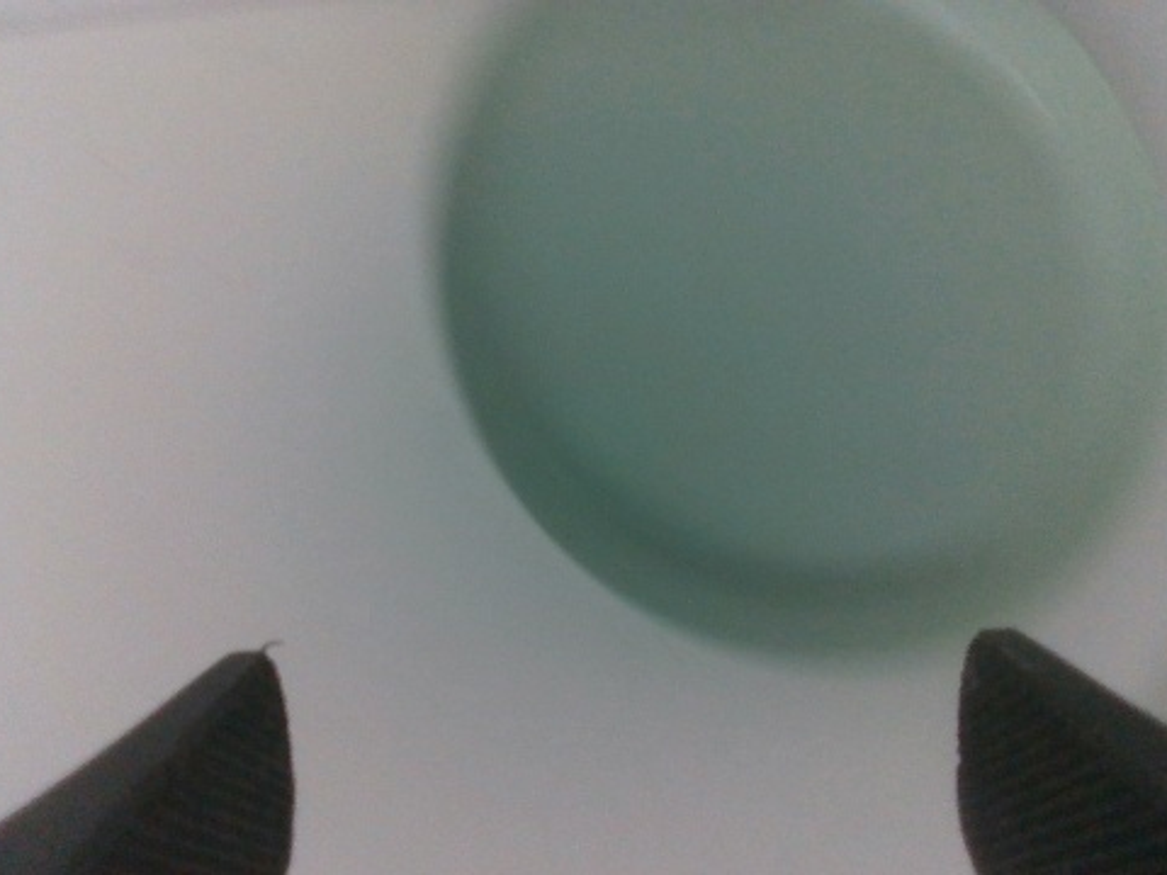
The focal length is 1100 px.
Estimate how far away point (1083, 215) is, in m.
0.301
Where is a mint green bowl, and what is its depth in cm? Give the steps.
Pixel: (798, 302)
Opposite edges: (446, 326), (1165, 326)
Size in the image = 1165 - 446 = 719 px
Actual size ≈ 19.4 cm
Distance from the camera = focal length · actual size / size in the image = 1100 · 19.4 / 719 = 29.7 cm
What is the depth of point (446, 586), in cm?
26.9
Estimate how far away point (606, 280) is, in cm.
28.1
